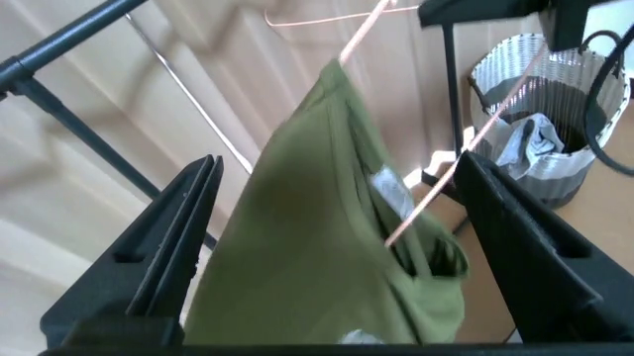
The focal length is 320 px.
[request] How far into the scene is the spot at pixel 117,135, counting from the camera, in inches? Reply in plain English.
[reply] Looking through the camera, the spot at pixel 117,135 is about 26.4 in away.
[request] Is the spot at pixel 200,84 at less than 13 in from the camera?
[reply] no
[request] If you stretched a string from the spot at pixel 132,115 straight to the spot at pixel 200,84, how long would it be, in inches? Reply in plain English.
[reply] The estimated distance from the spot at pixel 200,84 to the spot at pixel 132,115 is 6.3 in.
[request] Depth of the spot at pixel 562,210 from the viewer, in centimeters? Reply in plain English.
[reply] From the lens, the spot at pixel 562,210 is about 113.8 cm away.
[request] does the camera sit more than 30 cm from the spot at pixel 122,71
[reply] yes
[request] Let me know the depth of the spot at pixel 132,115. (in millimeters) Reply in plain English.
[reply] The z-distance from the camera to the spot at pixel 132,115 is 680 mm.
